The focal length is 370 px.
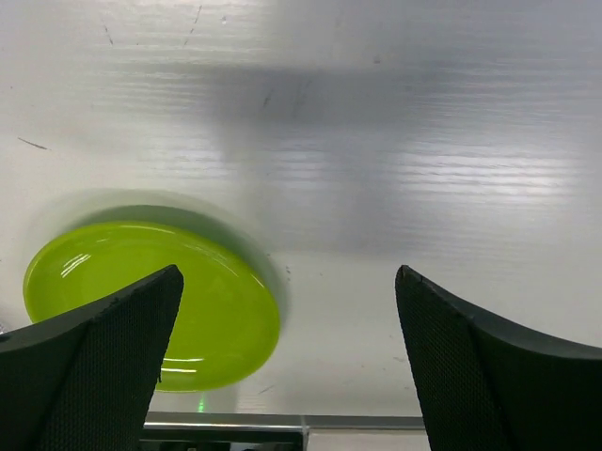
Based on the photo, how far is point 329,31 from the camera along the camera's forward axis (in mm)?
151

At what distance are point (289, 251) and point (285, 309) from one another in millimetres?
49

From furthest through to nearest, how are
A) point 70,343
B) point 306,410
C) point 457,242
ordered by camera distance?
point 306,410
point 457,242
point 70,343

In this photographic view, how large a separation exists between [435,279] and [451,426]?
0.148 m

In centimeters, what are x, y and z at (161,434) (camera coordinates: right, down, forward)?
(-12.6, 18.6, 33.0)

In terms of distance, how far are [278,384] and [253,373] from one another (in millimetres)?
25

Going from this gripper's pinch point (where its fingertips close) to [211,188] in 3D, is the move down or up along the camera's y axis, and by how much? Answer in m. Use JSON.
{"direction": "up", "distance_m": 0.038}

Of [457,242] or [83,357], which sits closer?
[83,357]

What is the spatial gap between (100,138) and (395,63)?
0.463 ft

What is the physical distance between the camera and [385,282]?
23.2 cm

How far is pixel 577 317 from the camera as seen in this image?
25.4 cm

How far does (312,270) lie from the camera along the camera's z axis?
22.5 cm

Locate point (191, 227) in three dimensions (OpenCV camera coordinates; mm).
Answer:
(-61, -1, 206)

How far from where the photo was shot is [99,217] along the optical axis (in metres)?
0.202

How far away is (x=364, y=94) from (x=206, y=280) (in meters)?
0.140

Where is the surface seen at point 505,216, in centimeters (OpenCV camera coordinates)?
(11.4, -0.7, 20.5)

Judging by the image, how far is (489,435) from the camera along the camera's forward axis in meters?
0.075

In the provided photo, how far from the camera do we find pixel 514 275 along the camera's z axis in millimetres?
231

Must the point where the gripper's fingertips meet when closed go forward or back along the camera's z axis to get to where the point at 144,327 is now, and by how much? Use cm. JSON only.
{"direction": "back", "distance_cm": 3.7}

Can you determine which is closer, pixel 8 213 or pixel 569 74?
pixel 569 74

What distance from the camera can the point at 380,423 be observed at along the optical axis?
1.068 ft

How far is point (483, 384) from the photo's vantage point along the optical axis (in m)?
0.075

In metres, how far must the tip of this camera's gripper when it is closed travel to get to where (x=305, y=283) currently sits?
0.084

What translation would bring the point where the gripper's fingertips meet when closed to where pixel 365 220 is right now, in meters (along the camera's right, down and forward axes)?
(0.042, -0.021, 0.056)

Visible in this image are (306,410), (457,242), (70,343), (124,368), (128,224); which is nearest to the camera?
(70,343)

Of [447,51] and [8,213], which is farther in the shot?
[8,213]

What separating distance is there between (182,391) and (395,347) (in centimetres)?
16.0
